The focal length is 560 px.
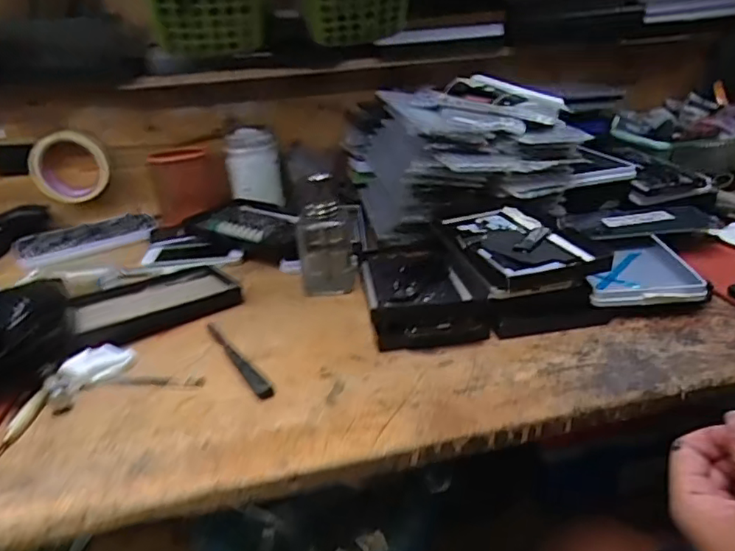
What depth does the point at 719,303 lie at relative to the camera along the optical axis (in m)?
0.516

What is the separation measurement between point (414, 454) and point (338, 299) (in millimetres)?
220

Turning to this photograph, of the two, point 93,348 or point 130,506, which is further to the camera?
point 93,348

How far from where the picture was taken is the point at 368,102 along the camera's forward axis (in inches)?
30.51

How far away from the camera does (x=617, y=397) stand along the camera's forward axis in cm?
41.4

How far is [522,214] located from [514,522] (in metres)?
0.633

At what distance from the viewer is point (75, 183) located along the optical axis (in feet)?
2.505

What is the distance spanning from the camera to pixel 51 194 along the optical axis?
2.435 ft

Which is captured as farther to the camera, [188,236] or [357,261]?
[188,236]

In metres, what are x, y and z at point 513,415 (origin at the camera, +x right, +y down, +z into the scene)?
(0.106, 0.101, 0.405)

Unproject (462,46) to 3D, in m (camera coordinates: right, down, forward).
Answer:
(0.123, -0.296, 0.723)

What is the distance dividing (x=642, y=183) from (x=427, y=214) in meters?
0.265

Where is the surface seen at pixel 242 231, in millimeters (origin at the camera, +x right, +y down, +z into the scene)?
(-146, -51, 651)

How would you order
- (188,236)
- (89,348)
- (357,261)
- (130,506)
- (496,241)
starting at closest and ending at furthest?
(130,506) → (89,348) → (496,241) → (357,261) → (188,236)

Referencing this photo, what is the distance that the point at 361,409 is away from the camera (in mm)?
425

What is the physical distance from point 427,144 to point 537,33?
277 millimetres

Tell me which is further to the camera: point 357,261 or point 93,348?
point 357,261

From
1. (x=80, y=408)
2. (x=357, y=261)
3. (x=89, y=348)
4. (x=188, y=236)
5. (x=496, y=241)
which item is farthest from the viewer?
(x=188, y=236)

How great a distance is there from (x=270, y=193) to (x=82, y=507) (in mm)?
485

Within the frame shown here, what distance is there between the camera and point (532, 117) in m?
0.595

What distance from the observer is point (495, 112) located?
0.605 m

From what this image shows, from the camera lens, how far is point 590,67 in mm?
813

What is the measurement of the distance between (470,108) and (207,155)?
1.197 ft
